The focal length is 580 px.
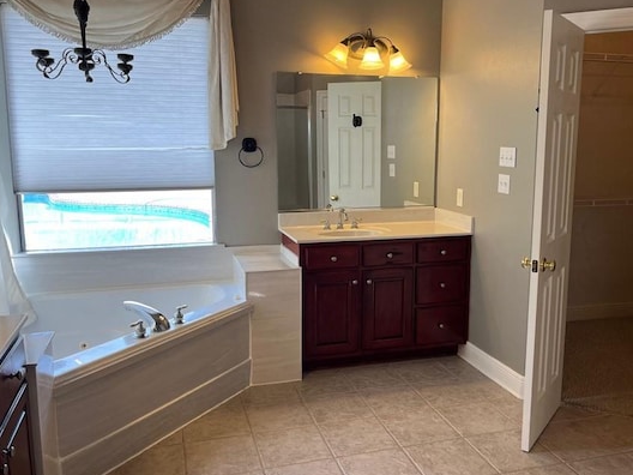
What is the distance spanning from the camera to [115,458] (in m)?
2.61

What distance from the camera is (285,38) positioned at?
3.80 m

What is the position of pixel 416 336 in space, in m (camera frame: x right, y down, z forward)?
(0.65, 0.64, 3.75)

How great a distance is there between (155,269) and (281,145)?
116 cm

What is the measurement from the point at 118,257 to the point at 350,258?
4.92 feet

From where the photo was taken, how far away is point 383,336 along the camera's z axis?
3.68 metres

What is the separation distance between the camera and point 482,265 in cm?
361

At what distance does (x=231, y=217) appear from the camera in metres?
3.89

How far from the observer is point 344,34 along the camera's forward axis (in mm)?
3897

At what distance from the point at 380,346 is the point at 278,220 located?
1.09m

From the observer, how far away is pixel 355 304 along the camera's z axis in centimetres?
361

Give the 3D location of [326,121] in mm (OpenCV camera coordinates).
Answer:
(71, -794, 3960)

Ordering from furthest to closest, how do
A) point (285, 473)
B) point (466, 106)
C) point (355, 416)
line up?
point (466, 106), point (355, 416), point (285, 473)

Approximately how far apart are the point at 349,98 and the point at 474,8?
0.98 metres

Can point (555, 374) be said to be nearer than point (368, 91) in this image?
Yes

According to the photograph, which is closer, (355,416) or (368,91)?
(355,416)

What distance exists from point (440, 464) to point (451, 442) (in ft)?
0.73

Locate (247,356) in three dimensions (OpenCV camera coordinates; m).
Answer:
(-0.40, 0.70, 3.42)

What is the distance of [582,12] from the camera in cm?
279

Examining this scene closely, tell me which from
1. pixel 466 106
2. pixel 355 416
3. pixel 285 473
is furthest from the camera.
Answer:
pixel 466 106

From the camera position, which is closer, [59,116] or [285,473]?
[285,473]

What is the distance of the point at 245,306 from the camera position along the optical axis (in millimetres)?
3344

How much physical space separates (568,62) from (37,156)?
3.02 metres
